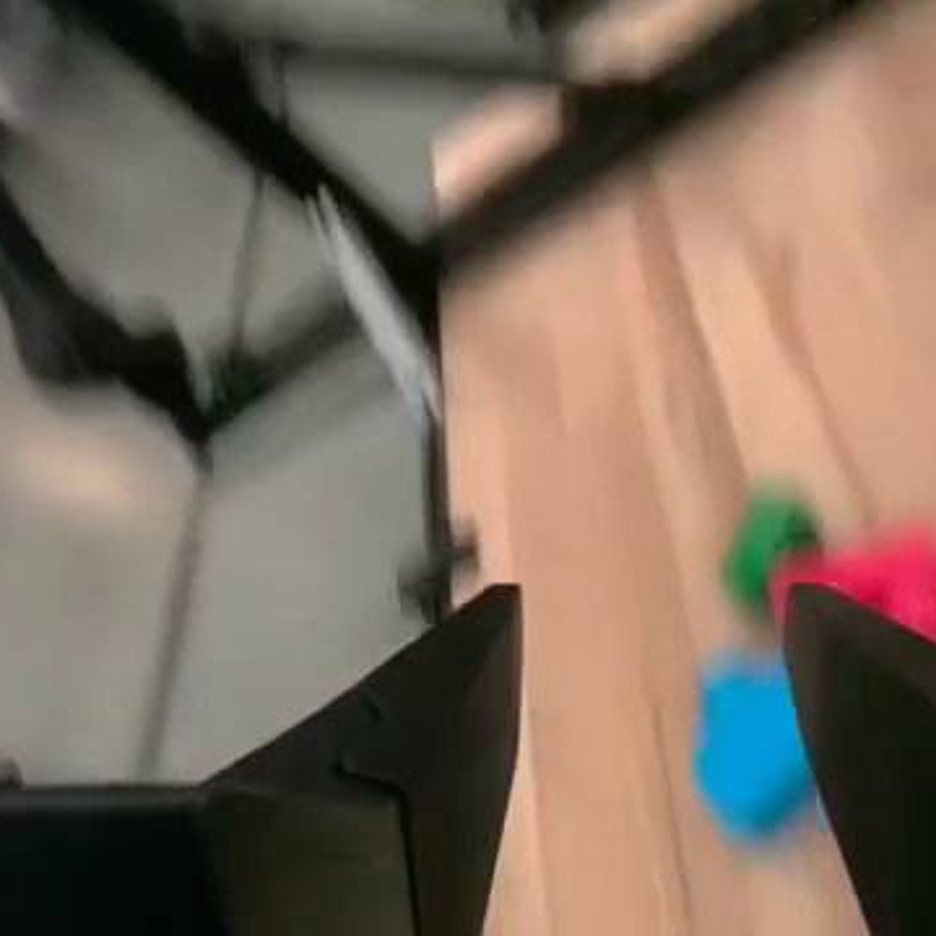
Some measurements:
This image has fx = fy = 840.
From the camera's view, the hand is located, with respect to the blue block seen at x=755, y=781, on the left.
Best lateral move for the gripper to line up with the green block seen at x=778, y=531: right.
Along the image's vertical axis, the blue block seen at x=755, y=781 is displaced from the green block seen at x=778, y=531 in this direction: down.
